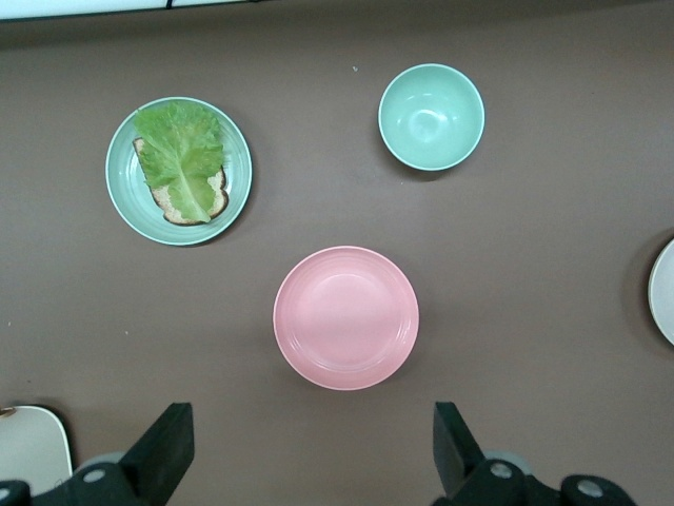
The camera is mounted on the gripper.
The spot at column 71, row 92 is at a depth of 22.3 in.
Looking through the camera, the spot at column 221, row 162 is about 21.8 in away.
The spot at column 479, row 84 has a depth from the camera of 22.0 in.
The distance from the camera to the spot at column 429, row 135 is 21.8 in.
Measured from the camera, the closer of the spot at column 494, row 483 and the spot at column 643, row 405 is the spot at column 494, row 483.
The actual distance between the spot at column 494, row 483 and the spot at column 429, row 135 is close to 20.2 in.
